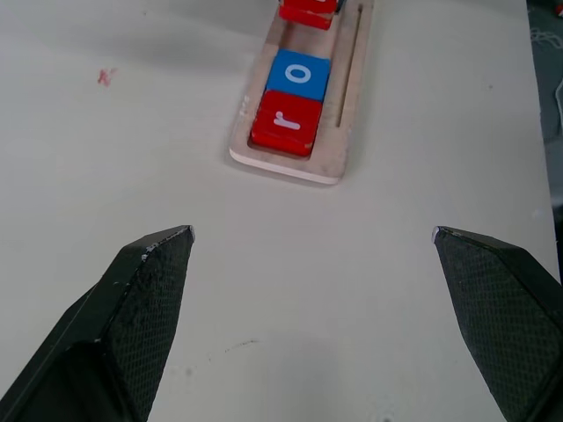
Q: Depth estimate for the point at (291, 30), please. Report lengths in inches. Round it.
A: around 8 in
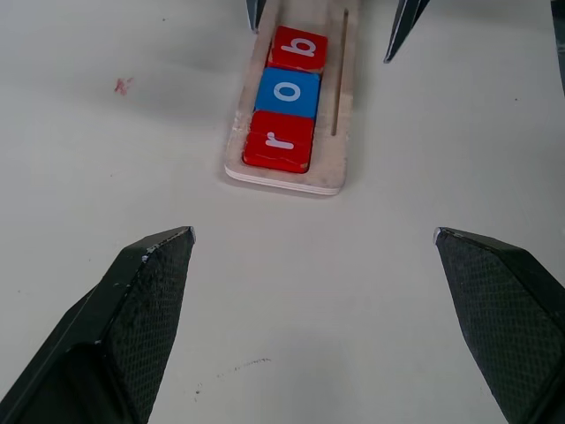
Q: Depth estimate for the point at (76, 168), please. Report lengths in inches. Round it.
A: around 7 in
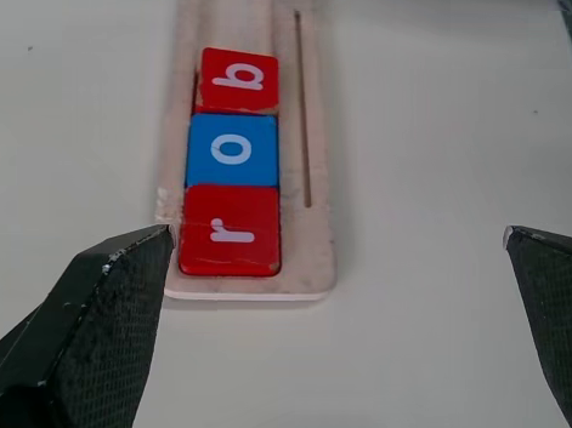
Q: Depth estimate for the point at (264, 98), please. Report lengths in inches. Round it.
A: around 7 in
